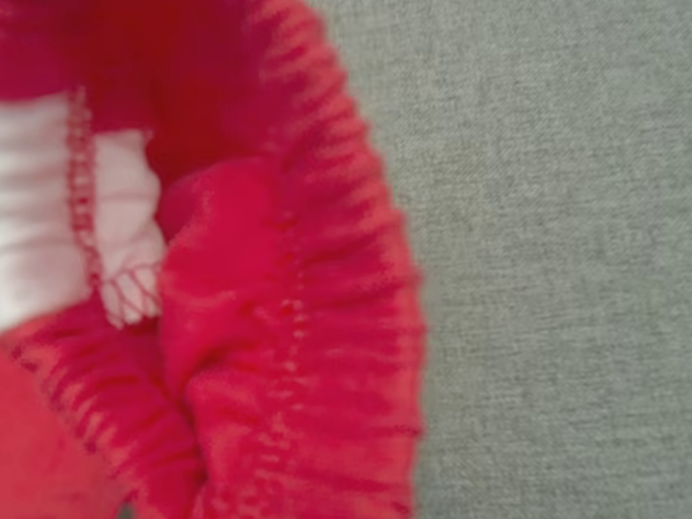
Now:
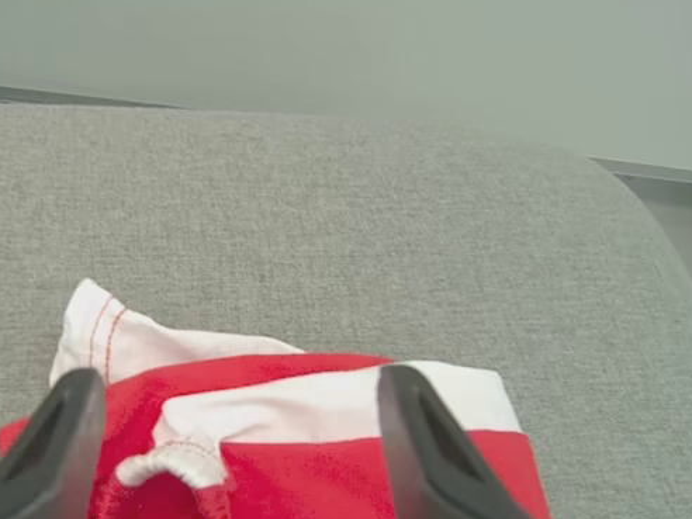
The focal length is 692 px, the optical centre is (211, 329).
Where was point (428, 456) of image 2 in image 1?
on the gripper
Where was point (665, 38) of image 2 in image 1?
out of view
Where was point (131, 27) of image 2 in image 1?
out of view
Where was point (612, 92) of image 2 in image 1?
out of view
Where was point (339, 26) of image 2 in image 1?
out of view
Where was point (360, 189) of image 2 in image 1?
out of view
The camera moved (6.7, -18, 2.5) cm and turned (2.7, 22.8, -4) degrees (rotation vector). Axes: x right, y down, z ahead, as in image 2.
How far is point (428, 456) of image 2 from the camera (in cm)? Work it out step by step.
Same point in image 1: it moves with the camera, so can't triangulate
Depth ≈ 8.8 cm
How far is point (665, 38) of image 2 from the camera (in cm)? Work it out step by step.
Same point in image 1: out of view, so can't triangulate
Depth ≈ 69.7 cm
